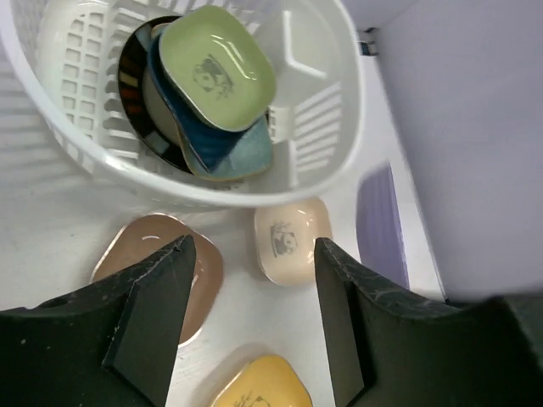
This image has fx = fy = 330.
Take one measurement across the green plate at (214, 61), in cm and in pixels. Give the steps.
True span: about 14.2 cm
Opposite edges: (178, 19), (260, 117)
Span in pixels = sqrt((260 - 178)^2 + (117 - 19)^2) = 128 px
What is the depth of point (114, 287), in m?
0.087
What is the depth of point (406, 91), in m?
0.778
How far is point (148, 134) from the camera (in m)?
0.394
